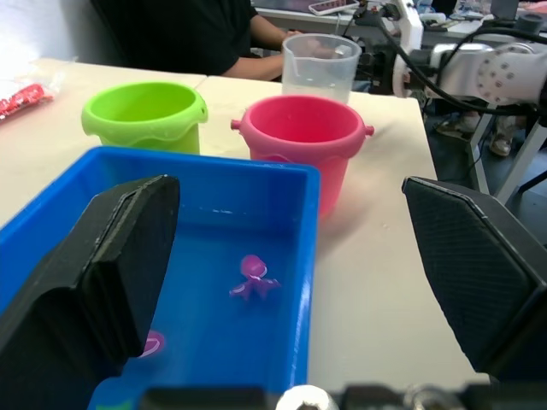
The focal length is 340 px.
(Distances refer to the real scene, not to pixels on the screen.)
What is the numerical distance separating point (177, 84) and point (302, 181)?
0.659 feet

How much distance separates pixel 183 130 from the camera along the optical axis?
32.4 centimetres

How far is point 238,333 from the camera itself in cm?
23.3

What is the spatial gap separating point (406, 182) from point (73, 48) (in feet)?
3.185

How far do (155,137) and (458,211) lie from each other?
0.939ft

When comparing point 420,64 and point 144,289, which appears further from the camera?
point 420,64

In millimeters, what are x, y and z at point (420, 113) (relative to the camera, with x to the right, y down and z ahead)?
(233, -138, 523)

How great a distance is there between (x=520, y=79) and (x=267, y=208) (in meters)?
0.296

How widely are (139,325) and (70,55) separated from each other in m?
0.964

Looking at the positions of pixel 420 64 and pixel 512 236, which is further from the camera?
pixel 420 64

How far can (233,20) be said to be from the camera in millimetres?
924

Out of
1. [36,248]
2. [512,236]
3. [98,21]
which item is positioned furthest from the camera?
[98,21]

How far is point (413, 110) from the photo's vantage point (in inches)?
21.22

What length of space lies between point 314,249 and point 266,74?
0.772 m

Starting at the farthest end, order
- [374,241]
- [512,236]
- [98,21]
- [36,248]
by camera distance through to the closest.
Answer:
1. [98,21]
2. [374,241]
3. [36,248]
4. [512,236]

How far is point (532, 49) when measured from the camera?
13.44 inches

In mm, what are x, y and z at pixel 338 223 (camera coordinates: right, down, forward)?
(67, 22, 337)

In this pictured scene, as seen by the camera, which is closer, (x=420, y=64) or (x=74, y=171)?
(x=74, y=171)

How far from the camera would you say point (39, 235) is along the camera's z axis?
23.1 cm

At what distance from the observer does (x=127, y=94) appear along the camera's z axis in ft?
1.229

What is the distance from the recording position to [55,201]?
239 millimetres

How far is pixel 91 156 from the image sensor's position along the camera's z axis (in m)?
0.276

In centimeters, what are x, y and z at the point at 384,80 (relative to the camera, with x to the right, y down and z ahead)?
(15.0, -16.1, 44.6)
